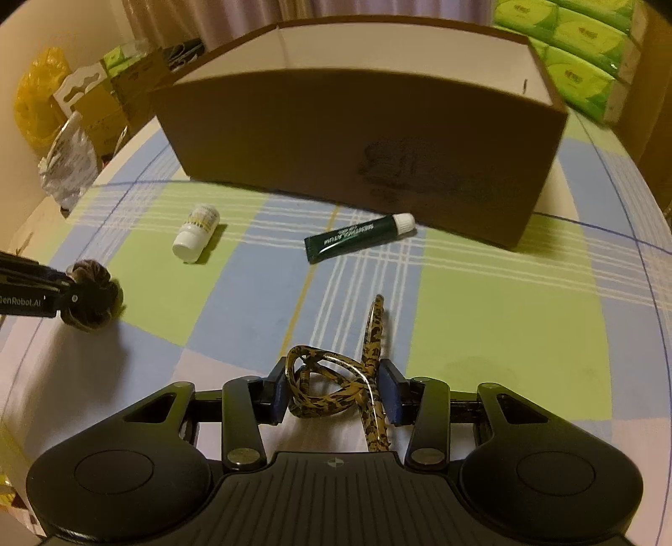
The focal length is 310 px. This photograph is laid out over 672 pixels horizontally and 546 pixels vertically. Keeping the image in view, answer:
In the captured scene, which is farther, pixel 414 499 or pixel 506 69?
pixel 506 69

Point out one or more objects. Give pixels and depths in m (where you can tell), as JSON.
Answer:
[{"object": "leopard-print hair clip", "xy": [336, 387]}, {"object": "dark green tube", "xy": [357, 238], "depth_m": 0.224}]

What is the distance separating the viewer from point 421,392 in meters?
0.10

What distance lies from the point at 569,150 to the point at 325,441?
401 mm

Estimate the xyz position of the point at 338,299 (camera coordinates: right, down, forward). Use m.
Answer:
(0.002, 0.005, 0.209)

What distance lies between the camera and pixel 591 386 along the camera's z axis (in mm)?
147

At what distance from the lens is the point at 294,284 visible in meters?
0.22

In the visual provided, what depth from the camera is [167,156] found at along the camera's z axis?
14.15 inches

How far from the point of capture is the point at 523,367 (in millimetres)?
165

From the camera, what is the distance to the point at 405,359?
0.18 m

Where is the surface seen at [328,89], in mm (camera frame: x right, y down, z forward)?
(-4, -124, 165)

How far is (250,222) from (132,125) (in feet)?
3.51

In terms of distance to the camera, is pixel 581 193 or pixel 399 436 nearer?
pixel 399 436

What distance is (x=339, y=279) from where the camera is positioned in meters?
0.22

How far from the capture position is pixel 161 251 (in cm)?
25.9

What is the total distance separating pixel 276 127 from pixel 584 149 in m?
0.37

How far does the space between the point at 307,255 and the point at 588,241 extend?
0.799 ft

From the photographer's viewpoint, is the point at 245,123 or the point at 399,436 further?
the point at 245,123
